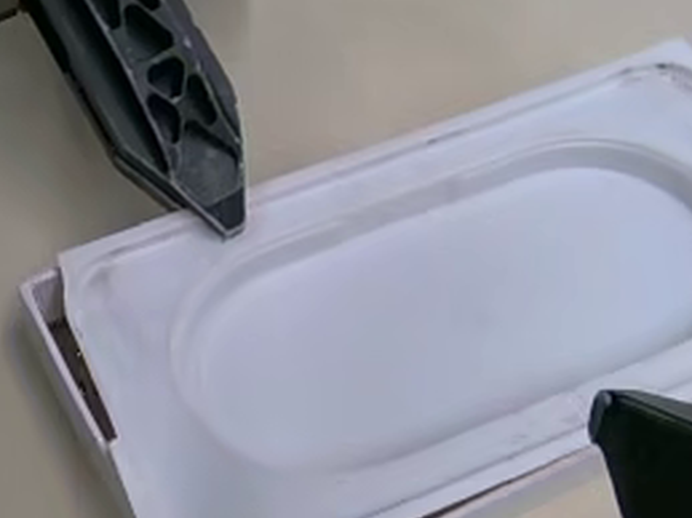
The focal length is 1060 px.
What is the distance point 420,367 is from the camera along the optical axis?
227mm

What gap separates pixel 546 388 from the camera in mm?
226

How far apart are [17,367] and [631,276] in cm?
13.7

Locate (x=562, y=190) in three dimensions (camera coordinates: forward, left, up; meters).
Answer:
(0.260, -0.049, 0.015)

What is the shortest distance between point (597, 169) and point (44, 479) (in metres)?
0.149

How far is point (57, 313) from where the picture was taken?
0.229 metres

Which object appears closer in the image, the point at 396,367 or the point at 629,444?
the point at 629,444

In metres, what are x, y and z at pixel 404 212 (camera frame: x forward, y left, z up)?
(0.248, -0.013, 0.010)

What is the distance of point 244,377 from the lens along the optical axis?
22.3cm

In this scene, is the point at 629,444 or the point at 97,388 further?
the point at 97,388

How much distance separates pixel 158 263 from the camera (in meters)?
0.225

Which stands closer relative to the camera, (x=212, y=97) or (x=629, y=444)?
(x=629, y=444)

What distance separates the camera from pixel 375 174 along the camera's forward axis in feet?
0.812

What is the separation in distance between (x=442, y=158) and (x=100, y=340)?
0.091 m

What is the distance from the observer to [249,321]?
231mm

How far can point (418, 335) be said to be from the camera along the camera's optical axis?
0.759 ft

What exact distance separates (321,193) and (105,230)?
0.176 feet

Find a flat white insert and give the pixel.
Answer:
(460, 284)
